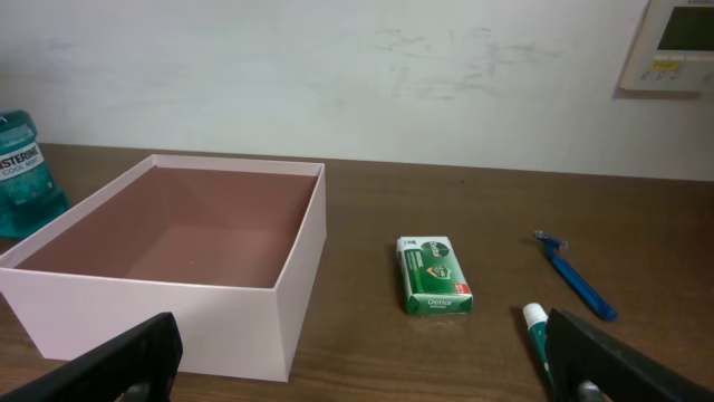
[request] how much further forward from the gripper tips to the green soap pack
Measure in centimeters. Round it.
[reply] 18 centimetres.
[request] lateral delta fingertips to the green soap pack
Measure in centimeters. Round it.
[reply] 7 centimetres to the right.
